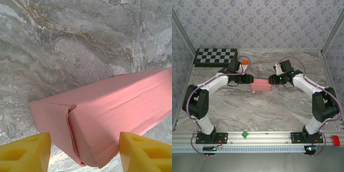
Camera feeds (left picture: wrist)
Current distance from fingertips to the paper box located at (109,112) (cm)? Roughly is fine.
about 3 centimetres

